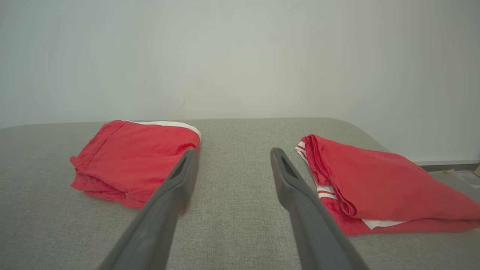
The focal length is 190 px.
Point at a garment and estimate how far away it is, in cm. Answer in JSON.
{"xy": [127, 159], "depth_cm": 25.7}
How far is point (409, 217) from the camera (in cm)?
21.3
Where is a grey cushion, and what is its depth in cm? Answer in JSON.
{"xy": [64, 227], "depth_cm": 21.6}
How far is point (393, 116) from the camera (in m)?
0.658
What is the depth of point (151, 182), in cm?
23.2
